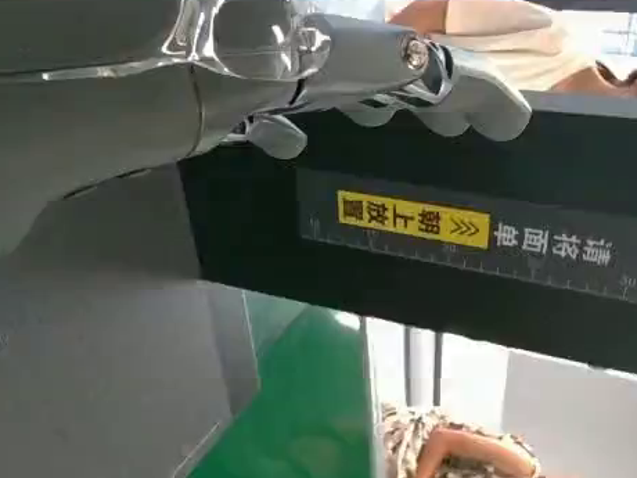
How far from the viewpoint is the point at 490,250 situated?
0.33 m

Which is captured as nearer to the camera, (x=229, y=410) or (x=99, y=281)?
(x=99, y=281)

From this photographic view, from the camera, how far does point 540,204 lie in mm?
300

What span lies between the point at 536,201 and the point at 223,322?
291mm

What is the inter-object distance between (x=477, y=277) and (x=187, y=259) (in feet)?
0.70

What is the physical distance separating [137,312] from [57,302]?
0.220ft

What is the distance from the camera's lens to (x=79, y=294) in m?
0.36

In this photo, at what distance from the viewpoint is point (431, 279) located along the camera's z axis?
0.36 meters

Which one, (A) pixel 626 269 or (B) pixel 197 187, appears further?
(B) pixel 197 187

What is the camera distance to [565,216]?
29.6 cm

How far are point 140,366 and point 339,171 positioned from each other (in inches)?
7.64

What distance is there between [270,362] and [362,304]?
0.780 ft

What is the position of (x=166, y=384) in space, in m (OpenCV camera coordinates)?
(-0.109, 0.106, 0.444)

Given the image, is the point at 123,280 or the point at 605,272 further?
the point at 123,280

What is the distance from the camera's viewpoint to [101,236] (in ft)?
1.21

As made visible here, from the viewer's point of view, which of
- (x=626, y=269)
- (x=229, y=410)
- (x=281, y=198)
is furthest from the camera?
(x=229, y=410)

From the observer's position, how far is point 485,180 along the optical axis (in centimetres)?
31.0

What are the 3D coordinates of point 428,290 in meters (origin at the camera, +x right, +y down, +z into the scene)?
(0.068, 0.032, 0.361)

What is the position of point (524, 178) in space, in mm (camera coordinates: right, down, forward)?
(107, -32, 298)

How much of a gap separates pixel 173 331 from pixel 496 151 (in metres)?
0.27

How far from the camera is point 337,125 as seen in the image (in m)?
0.34

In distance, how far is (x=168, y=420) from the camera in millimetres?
452

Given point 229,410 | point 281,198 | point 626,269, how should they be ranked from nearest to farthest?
point 626,269, point 281,198, point 229,410
